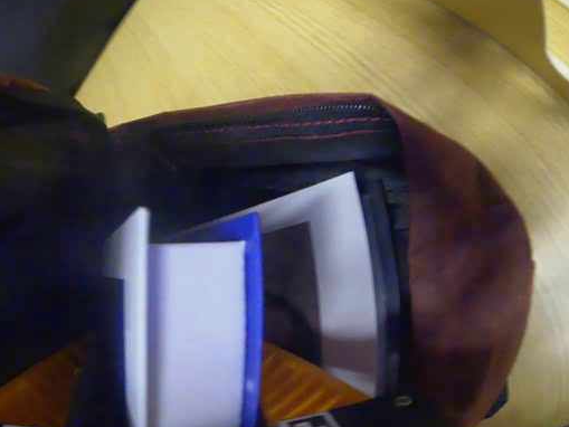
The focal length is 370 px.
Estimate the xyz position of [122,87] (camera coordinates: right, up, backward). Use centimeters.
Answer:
(-19.6, 18.3, -40.0)

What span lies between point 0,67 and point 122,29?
7.57 inches

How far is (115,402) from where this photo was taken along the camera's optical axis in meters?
0.09

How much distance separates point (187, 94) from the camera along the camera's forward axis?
0.33m

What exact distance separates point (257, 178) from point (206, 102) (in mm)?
152

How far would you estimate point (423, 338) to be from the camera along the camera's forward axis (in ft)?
0.47

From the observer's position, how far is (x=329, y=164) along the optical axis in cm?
17.7

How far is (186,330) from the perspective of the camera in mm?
91

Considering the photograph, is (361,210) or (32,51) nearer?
(361,210)

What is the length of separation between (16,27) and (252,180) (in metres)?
0.41

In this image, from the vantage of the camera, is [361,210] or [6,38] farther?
[6,38]

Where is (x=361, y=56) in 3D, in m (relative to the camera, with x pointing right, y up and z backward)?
(0.061, 0.114, -0.221)

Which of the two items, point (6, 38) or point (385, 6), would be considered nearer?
point (385, 6)

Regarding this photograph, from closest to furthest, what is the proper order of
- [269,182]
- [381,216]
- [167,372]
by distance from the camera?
1. [167,372]
2. [381,216]
3. [269,182]

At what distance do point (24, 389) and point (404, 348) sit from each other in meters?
0.15

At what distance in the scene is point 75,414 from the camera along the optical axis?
69 millimetres

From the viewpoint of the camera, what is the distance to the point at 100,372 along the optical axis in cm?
9.4

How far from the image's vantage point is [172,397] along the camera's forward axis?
0.276 ft

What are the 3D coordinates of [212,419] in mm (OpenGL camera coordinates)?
(-13, -67, -87)

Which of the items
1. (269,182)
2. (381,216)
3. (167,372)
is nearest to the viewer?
(167,372)

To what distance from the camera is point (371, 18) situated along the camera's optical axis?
0.21 m

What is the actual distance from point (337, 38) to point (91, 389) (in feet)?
0.87

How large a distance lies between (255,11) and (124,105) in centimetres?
22.0
